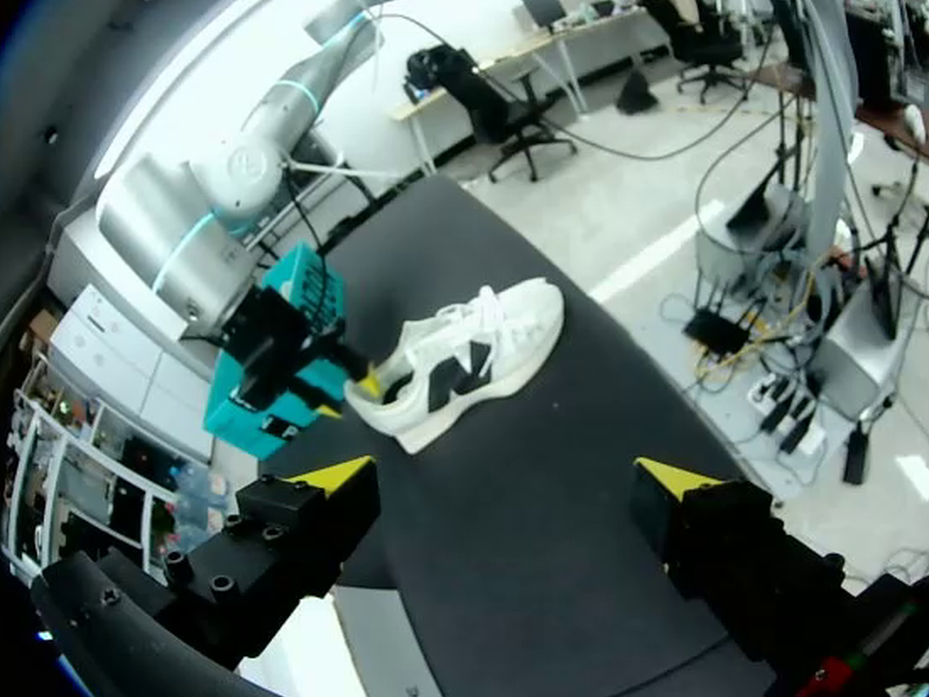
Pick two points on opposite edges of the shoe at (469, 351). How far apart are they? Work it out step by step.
Actual span ≈ 27.7 cm
Edges: (362, 417), (562, 296)
Span in the image = √((562 - 362)² + (417 - 296)²) = 234 px
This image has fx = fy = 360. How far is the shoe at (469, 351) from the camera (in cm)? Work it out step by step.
Distance = focal length × actual span / span in the image = 360 × 27.7 / 234 = 42.6 cm
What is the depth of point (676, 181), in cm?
167.2
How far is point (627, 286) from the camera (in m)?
1.407
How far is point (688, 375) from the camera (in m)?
0.980
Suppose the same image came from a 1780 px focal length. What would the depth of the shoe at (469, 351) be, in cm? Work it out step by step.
Distance = focal length × actual span / span in the image = 1780 × 27.7 / 234 = 210.7 cm
